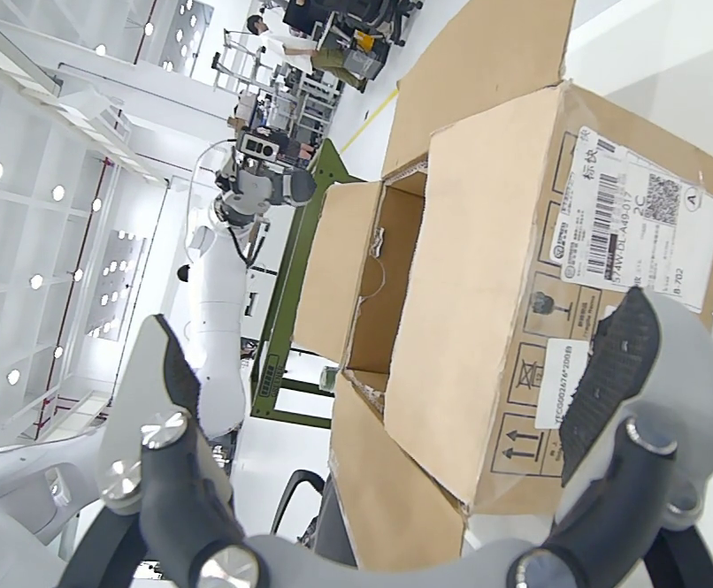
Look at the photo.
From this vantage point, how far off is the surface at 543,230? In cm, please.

I'd say 20.7 centimetres.

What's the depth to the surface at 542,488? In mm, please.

222 millimetres, roughly.

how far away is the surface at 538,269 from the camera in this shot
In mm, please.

About 209 millimetres.

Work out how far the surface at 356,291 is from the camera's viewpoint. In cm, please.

About 50.2 centimetres.

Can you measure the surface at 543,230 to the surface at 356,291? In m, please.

Straight line: 0.312 metres.

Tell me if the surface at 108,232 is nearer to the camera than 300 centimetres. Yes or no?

No.

